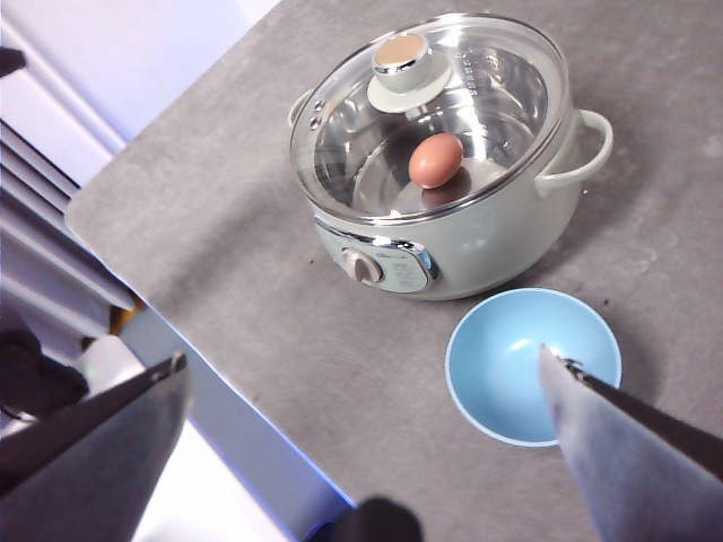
Which horizontal and vertical shift centers the end effector on the lid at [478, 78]?
Answer: 102 mm to the right, 66 mm up
would 150 mm of forward travel leave the gripper short of the egg
Answer: yes
Left of the end effector or right of it, where's the bowl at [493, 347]?
Answer: right
how far ahead of the gripper tips is the lid along its axis
Answer: around 397 mm
distance from camera to the bowl?
Answer: around 417 mm
How far do I shift left or right to line up with the egg?
Answer: 60 mm to the right
